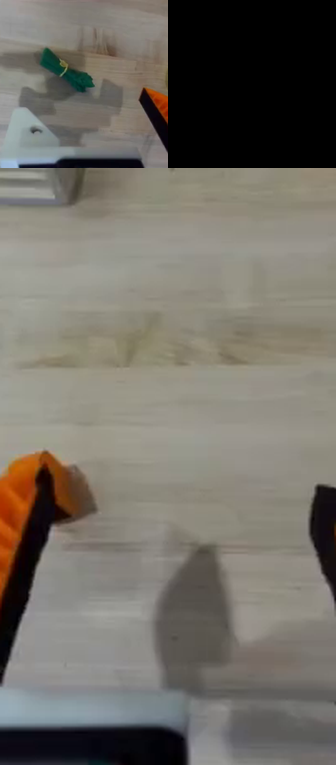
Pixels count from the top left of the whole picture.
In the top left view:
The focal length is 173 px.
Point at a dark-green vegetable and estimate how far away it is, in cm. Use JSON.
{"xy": [66, 73], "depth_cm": 28.2}
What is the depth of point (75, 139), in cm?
31.6
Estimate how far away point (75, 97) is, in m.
0.310
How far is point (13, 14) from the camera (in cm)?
28.5
